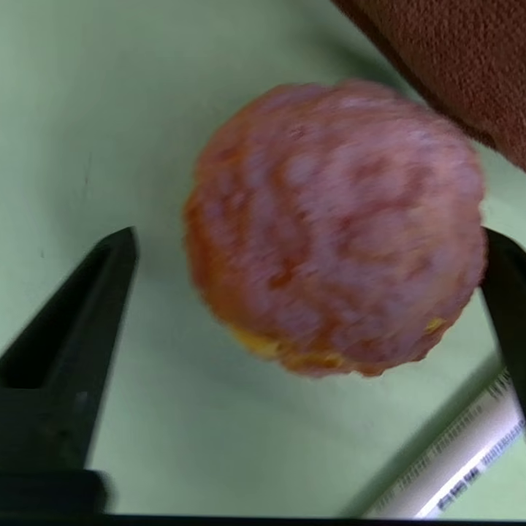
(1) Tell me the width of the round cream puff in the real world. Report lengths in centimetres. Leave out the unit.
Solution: 6.2
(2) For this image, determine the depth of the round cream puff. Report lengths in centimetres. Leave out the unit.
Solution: 8.9
